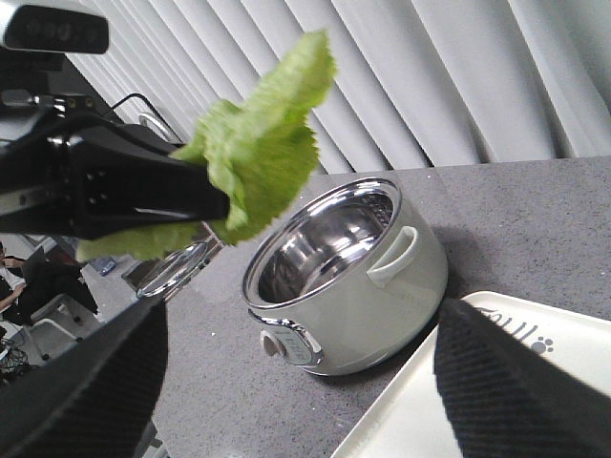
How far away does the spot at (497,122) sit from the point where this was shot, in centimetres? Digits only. 70.0
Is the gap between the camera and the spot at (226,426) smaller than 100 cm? yes
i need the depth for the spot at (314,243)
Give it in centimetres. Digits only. 67.7
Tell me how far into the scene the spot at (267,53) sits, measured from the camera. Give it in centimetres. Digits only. 104.3
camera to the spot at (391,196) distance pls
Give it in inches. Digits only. 22.5
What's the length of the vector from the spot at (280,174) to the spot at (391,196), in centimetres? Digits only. 36.5
